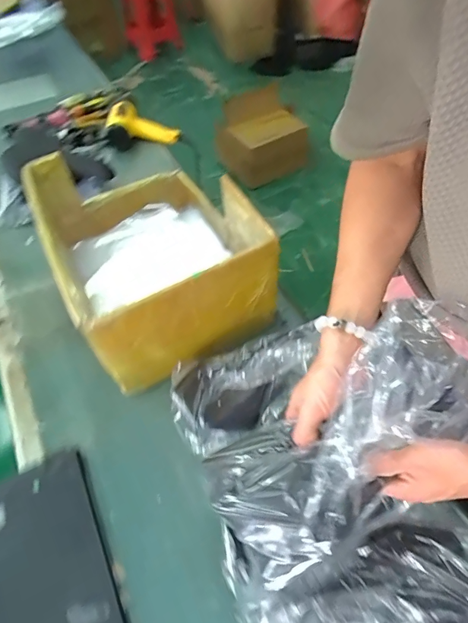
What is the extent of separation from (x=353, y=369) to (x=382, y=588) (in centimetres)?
26.4

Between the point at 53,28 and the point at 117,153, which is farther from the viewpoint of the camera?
the point at 53,28

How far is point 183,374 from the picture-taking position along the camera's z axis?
23.64 inches

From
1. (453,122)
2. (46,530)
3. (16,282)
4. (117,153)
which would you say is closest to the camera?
(453,122)

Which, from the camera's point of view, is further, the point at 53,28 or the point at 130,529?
the point at 53,28

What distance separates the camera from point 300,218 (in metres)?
2.027

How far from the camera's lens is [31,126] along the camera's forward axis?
1090mm

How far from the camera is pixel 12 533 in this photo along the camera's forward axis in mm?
518

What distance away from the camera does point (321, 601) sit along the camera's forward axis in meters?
0.414

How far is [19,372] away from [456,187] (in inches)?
27.80

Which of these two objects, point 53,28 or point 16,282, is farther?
point 53,28

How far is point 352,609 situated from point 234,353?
0.343 metres

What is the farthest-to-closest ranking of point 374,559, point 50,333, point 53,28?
point 53,28 → point 50,333 → point 374,559

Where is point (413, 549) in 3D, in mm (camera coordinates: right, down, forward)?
(209, 278, 453)

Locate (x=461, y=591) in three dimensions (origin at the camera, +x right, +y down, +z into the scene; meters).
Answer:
(0.245, 0.302, 0.418)

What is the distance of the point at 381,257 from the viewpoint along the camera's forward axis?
41.5cm

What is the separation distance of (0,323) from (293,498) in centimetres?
66.4

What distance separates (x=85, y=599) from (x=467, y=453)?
50.4 cm

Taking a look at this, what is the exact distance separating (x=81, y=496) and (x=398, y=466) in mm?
442

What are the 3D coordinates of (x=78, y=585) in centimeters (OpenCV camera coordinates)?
(-20.6, 36.4, 51.5)

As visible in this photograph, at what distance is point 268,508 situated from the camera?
32.6cm

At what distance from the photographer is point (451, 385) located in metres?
0.397

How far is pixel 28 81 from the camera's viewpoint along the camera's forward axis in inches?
55.23
